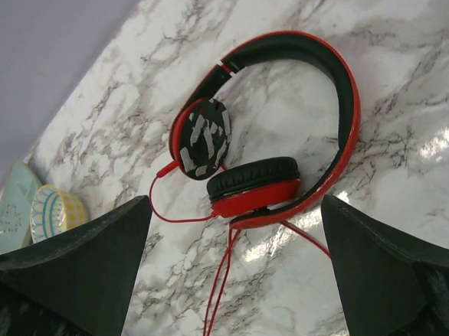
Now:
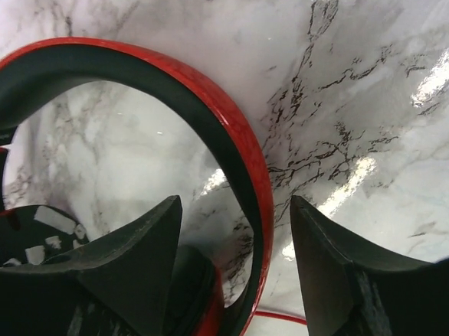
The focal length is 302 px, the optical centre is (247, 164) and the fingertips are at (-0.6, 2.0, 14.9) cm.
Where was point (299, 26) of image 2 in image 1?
[409, 70]
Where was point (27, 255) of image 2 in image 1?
[211, 124]
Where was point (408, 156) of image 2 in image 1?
[441, 158]
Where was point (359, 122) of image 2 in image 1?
[420, 129]
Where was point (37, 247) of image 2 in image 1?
[216, 126]
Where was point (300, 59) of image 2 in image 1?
[402, 86]
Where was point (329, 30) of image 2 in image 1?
[423, 77]
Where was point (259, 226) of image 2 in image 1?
[343, 147]
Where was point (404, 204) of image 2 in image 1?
[429, 190]
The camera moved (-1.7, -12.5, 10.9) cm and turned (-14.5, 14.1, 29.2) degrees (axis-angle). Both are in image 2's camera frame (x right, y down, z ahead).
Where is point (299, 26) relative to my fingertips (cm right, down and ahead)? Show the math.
In image 1: (409, 70)
Lens distortion: small
Corrected for the turn = (409, 70) rotated by (14.5, -14.1, -29.2) degrees = (254, -65)
Shift in y = -65 − 26 = -91 px
Pixels from centre = -65 − 164 = -229 px
Depth = (focal length × move down − pixels from centre × move ahead) ÷ shift = (302 × (-12.5) − (-229) × 10.9) ÷ (-91) = (-3775 − (-2496.1)) ÷ (-91) = -1278.9 ÷ (-91) = 14.1 cm
Right of the camera = (x − centre x) × depth ÷ focal length = (299 − 247) × 14.1 ÷ 302 = 2.4 cm
Down from the camera = (y − centre y) × depth ÷ focal length = (26 − 164) × 14.1 ÷ 302 = -6.4 cm
From the fingertips = (right, down, depth) − fingertips = (2.4, -6.4, 14.1) − (-0.6, 2.0, 14.9) = (3.0, -8.4, -0.8) cm
Between the fingers? no
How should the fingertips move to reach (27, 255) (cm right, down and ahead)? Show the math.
In image 1: (211, 124)
Lens distortion: small
Corrected for the turn = (211, 124) rotated by (14.5, -14.1, -29.2) degrees = (92, 86)
Shift in y = 86 − 255 = -169 px
Pixels from centre = 86 − 164 = -78 px
Depth = (focal length × move down − pixels from centre × move ahead) ÷ shift = (302 × (-12.5) − (-78) × 10.9) ÷ (-169) = (-3775 − (-850.2)) ÷ (-169) = -2924.8 ÷ (-169) = 17.3 cm
Right of the camera ≈ -12.8 cm
Down from the camera ≈ 5.3 cm
From the fingertips = (right, down, depth) − fingertips = (-12.8, 5.3, 17.3) − (-0.6, 2.0, 14.9) = (-12.2, 3.3, 2.4) cm
Between the fingers? no
